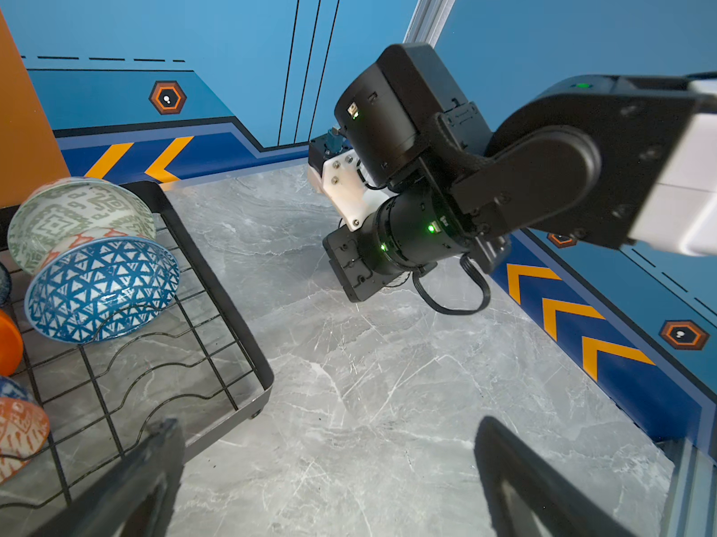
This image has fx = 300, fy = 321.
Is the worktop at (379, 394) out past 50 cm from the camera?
No.

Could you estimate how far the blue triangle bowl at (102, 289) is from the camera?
25.4 cm.

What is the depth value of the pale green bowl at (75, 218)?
30.5 cm.

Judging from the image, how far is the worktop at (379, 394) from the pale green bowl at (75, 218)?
39.3 cm.

